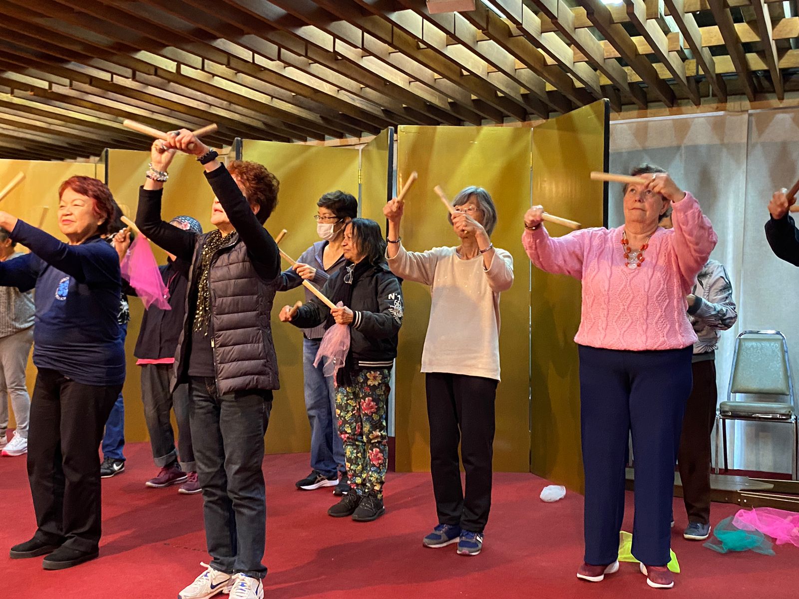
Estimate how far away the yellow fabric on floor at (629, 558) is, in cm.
324.4
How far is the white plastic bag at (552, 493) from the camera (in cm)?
426.6
